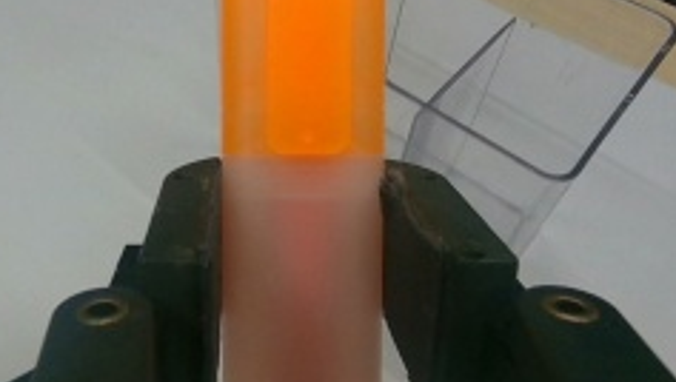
How far away from the viewer does point (98, 243) sit?
A. 0.16 m B. 0.23 m
Answer: B.
Distance of point (7, 243) relative to point (298, 61)?
A. 0.19 m B. 0.33 m
Answer: A.
Who's closer to the camera, point (209, 18) or point (7, 243)?
A. point (7, 243) B. point (209, 18)
Answer: A.
How far is point (252, 49) from me, looking through this camera?
A. 0.08 m B. 0.03 m C. 0.05 m
Answer: A.
Need depth of point (509, 312) from the camera.
A. 0.41 m B. 0.13 m C. 0.08 m D. 0.23 m
Answer: C.
What is the distance between point (209, 18) and point (509, 312), measured point to point?
A. 0.14 m B. 0.28 m
Answer: B.
Depth of point (298, 61) from the viewer?
A. 0.16 m B. 0.08 m
Answer: B.
Please tell me the depth of point (295, 192) as seen from the camera.
A. 0.05 m B. 0.08 m
Answer: B.
